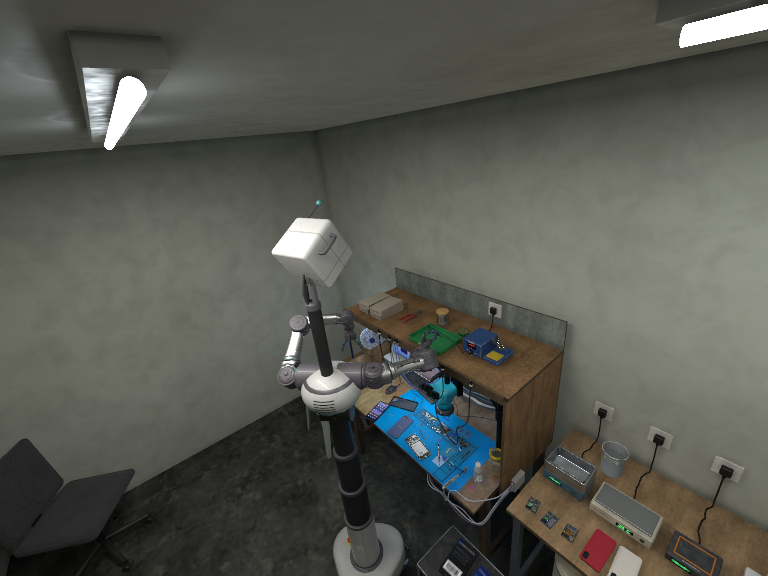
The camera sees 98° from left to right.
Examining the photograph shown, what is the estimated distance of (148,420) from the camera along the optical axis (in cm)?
267.3

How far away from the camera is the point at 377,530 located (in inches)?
78.38

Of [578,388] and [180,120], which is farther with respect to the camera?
[578,388]

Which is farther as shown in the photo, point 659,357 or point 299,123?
point 299,123

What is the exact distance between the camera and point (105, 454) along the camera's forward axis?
8.343 feet

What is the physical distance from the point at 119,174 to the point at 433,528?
10.142 feet

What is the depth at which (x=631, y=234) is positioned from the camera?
135.7cm

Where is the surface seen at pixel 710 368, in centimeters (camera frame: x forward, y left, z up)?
(130.0, -126.0, -31.1)

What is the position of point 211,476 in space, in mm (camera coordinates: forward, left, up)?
(2754, 1410, -1541)

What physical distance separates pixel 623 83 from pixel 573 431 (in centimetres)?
165.5

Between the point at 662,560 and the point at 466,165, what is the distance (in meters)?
1.896

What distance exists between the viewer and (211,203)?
256.8 cm

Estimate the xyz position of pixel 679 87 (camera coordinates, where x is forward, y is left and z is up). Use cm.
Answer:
(111.5, -97.8, 66.4)

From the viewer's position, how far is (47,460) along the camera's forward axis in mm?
2330

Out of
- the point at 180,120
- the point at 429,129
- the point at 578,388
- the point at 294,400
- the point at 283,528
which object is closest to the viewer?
the point at 180,120

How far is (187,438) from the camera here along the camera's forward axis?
2.905 metres

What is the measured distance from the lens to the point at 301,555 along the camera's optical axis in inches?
84.54

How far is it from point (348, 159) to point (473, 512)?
244.6 centimetres

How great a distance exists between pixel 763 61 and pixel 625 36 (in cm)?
65.9

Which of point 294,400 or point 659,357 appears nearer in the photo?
point 659,357

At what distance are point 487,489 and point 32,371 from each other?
2846mm

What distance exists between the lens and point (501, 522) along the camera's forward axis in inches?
86.73

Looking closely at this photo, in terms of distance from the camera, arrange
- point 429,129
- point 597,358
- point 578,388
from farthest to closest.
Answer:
point 429,129, point 578,388, point 597,358
